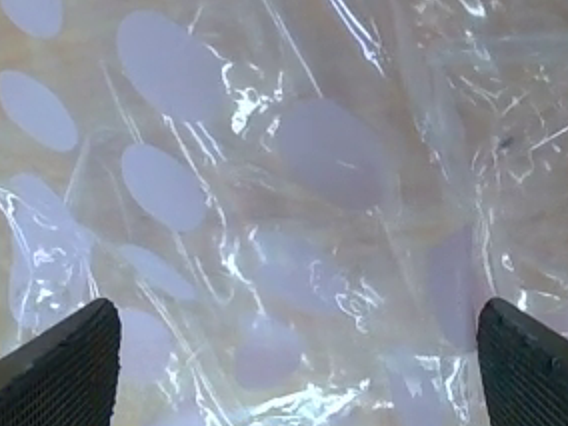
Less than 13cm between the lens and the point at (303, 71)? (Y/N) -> N.
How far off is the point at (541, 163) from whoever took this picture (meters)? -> 0.202m.
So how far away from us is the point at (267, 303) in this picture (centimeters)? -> 23.6cm.
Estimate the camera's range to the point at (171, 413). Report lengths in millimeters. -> 265mm.
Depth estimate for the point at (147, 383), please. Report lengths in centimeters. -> 26.4cm.
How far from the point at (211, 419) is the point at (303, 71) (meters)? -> 0.121m.
